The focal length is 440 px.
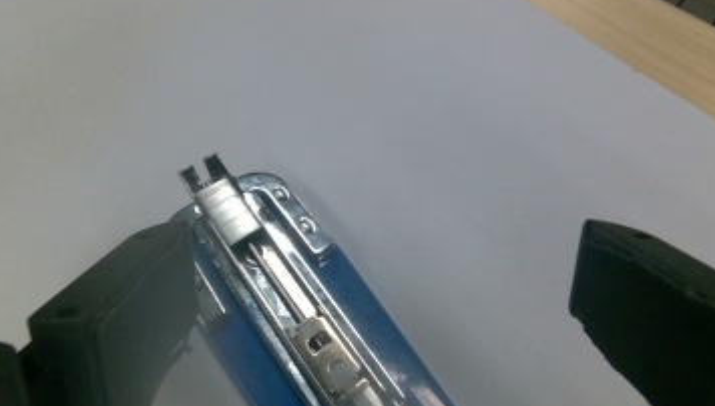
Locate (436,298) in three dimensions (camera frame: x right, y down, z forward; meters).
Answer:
(0.030, 0.036, 0.165)

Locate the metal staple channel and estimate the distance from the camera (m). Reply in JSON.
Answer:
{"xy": [266, 262], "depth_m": 0.139}

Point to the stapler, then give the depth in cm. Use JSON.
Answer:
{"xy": [342, 372], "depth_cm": 12.0}

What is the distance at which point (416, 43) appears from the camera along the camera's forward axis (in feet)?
0.785

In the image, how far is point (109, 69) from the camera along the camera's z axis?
0.744 ft

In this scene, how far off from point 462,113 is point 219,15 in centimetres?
15.1

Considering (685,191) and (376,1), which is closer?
(685,191)

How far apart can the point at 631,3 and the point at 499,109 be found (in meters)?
0.164

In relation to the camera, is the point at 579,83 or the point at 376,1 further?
the point at 376,1

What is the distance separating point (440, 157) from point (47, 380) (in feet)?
0.555

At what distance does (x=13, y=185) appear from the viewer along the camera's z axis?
188 mm

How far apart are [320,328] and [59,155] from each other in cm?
15.7

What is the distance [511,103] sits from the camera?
0.711 ft

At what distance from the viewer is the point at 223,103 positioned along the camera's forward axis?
214 millimetres

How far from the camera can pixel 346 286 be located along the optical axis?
0.153 meters

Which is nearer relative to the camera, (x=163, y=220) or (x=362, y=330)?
(x=362, y=330)

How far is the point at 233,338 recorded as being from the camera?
143 mm

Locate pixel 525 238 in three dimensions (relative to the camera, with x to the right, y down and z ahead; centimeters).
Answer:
(6.8, 1.4, 17.8)

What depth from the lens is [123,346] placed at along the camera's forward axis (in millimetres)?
61
